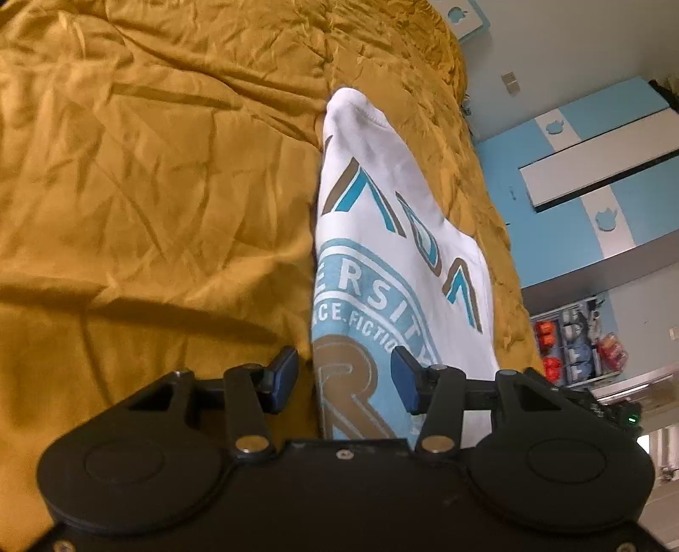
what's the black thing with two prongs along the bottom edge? It looks like the gripper the camera is mounted on.
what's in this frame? A wrist or gripper camera view of a white printed garment lying on a wrinkled mustard-yellow cover, with a black gripper at the bottom and a blue and white room behind.
How much distance lies between the spot at pixel (x=610, y=366) and the mustard-yellow crumpled bedspread located at (x=149, y=191), point to point? 215.5 centimetres
Quick one: depth of the spot at pixel (x=234, y=409)? 7.4 centimetres
Guess how far the spot at pixel (x=325, y=390) is from the lens. 14.9 centimetres
Seen from the camera, which is farther off, the mustard-yellow crumpled bedspread located at (x=149, y=191) or the spot at pixel (x=544, y=226)? The spot at pixel (x=544, y=226)
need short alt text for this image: Gripper above printed clothing on a bed
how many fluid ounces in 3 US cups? 3 US cups is 24 US fluid ounces.
